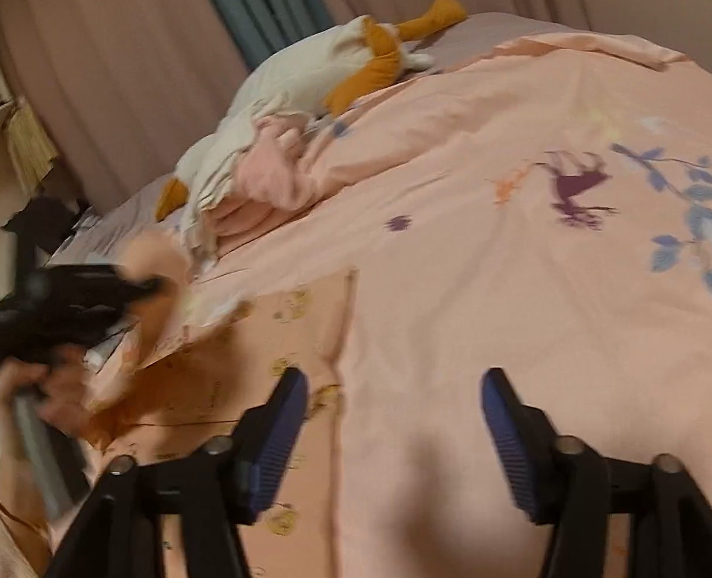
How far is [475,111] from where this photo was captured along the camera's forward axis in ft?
1.432

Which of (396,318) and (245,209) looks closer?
(396,318)

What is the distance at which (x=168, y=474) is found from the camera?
0.070 metres

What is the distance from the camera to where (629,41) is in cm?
32.7

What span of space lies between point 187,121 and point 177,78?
0.193 metres

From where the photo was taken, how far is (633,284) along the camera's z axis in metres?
0.187

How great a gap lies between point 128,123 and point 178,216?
0.909 metres

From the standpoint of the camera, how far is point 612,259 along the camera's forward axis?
210 mm

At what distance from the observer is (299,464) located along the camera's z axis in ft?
0.732

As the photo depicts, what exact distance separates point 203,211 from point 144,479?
1.622ft

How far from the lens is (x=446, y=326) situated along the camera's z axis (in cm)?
24.8

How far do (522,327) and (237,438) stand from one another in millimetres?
194

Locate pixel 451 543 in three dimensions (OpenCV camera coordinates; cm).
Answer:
(4.5, 13.2, 14.5)

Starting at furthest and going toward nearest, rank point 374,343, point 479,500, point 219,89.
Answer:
1. point 219,89
2. point 374,343
3. point 479,500

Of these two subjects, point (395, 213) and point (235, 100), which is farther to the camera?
point (235, 100)

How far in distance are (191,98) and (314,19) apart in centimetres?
56.3

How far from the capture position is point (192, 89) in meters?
1.130

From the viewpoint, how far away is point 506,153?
1.202ft

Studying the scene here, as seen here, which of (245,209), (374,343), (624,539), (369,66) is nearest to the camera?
(624,539)

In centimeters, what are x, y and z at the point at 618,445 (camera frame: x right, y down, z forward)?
(13.1, 8.2, 13.3)

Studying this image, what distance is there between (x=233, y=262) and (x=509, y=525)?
0.466 m

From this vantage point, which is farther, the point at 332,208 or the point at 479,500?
the point at 332,208

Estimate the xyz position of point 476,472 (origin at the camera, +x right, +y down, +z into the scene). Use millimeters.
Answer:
(63, 100, 167)
